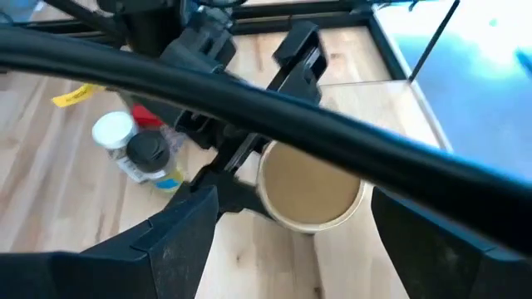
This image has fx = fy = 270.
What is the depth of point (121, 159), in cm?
31.9
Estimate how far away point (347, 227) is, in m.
0.303
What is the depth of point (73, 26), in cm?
53.2
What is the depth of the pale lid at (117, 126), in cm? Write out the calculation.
True span: about 4.5 cm
Opposite edges: (100, 144), (129, 115)
Span in pixels = sqrt((129 - 100)^2 + (144 - 115)^2) = 41 px
Depth = focal length * true span / span in pixels = 270 * 4.5 / 41 = 29.6 cm
